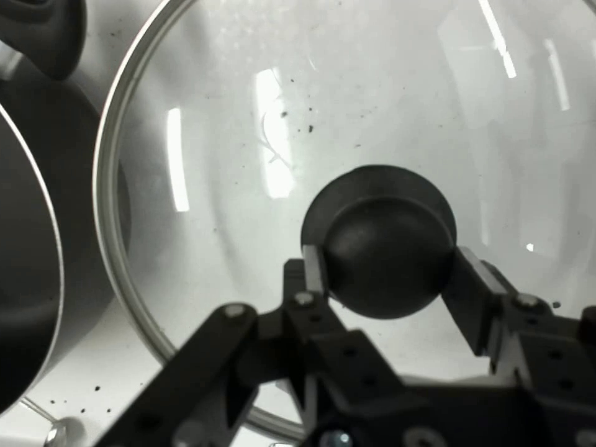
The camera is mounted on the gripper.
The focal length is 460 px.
Q: Estimate how far the spot at pixel (542, 339) lies from the spot at pixel (53, 277) in the physical scene.
a. 13 cm
b. 21 cm
c. 34 cm
A: c
Q: Tell me which of the spot at pixel (393, 213) and the spot at pixel (283, 32) is more distant from the lens.
a. the spot at pixel (283, 32)
b. the spot at pixel (393, 213)
A: a
Q: Which lies at the greater depth: the spot at pixel (326, 58) or the spot at pixel (542, 339)?
a. the spot at pixel (542, 339)
b. the spot at pixel (326, 58)
A: b
Q: Which is at less depth: the spot at pixel (53, 277) or the spot at pixel (292, 72)?
a. the spot at pixel (292, 72)
b. the spot at pixel (53, 277)
A: a
Q: What depth would a depth sensor at the camera report for the spot at pixel (196, 305)?
a. 15 cm
b. 23 cm
c. 33 cm
A: c
